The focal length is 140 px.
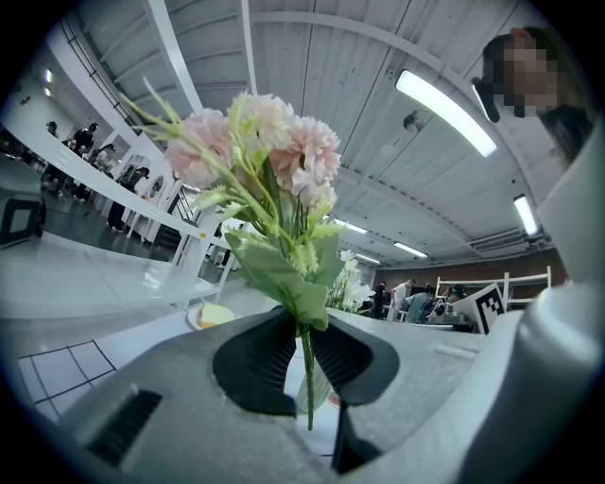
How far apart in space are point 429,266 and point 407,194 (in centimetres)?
342.3

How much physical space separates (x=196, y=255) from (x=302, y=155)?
1806mm

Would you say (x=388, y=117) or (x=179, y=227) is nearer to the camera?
(x=179, y=227)

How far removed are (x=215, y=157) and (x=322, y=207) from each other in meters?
0.076

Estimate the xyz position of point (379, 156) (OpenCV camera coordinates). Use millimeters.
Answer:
(1162, -1244, 1824)

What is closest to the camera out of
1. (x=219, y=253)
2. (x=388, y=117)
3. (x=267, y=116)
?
(x=267, y=116)

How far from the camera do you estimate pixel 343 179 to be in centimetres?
233.0

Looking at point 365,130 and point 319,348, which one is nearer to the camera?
point 319,348

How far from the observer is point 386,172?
2.060 m

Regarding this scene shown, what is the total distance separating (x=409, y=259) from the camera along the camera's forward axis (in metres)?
4.349

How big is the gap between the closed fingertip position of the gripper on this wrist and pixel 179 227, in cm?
75.3

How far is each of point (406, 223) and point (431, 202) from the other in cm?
100.6

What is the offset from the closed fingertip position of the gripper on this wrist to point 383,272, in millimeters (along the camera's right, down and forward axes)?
(2849, 1151, 4469)

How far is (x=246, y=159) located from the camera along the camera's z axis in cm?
7.6

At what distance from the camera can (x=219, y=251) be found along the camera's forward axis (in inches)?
172.47

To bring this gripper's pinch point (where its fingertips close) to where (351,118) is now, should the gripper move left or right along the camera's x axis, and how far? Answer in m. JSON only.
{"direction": "right", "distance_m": 0.611}

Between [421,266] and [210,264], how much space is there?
723.5 cm

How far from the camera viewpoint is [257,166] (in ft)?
0.266

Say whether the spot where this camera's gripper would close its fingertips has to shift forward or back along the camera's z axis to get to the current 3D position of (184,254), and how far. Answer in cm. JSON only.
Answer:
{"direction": "forward", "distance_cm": 120.4}

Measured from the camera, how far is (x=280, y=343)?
0.263 ft

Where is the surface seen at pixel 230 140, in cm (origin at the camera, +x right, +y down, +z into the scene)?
(-4.2, -5.8, 6.9)

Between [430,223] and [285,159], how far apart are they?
394.6 centimetres

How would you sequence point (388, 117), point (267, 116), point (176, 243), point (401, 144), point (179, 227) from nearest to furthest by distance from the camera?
1. point (267, 116)
2. point (179, 227)
3. point (388, 117)
4. point (401, 144)
5. point (176, 243)

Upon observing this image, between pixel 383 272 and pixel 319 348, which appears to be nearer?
pixel 319 348

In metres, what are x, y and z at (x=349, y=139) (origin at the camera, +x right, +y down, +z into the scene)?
(0.674, -1.434, 1.758)

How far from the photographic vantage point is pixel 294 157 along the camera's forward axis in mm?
84

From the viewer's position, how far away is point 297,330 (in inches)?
3.86
